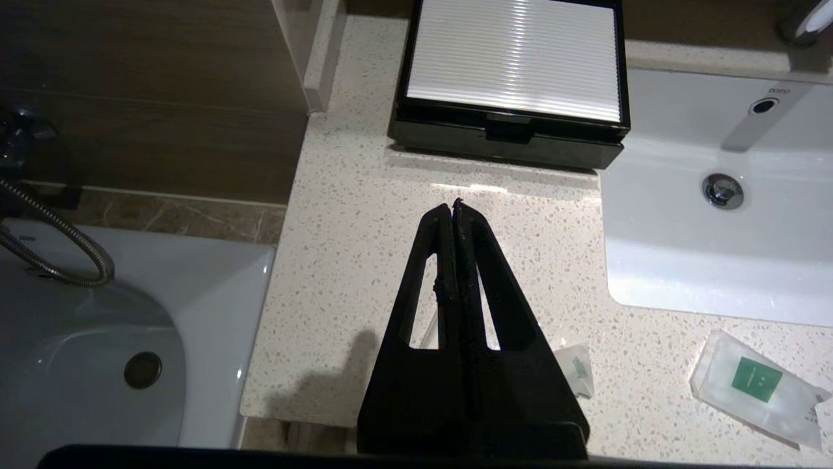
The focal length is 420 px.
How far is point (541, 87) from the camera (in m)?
0.391
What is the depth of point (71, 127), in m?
0.537
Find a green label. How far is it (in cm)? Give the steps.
Location: (756, 376)
Opposite edges: (749, 395), (762, 364)
Apparent span = √((762 - 749)² + (395 - 364)²) = 34 px
True span ≈ 2.7 cm
Distance from the camera = focal length × true span / apparent span = 420 × 2.7 / 34 = 33.4 cm
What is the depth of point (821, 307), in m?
0.521
